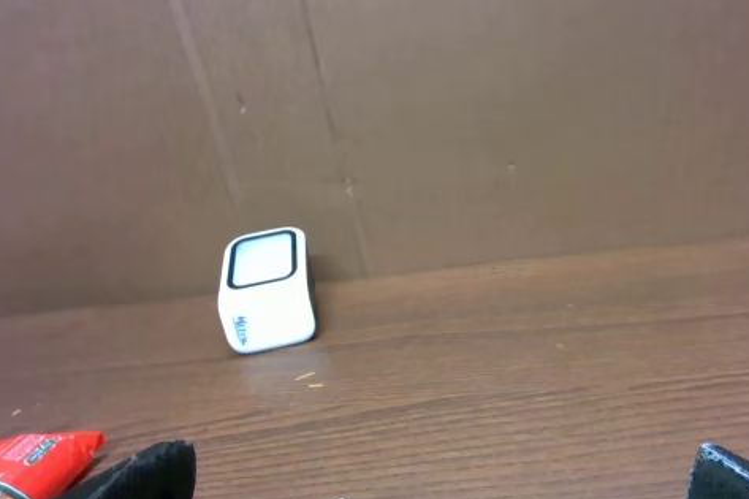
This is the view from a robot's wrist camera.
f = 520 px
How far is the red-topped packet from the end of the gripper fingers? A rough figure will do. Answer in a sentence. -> The gap from the gripper tips to the red-topped packet is around 16 inches.
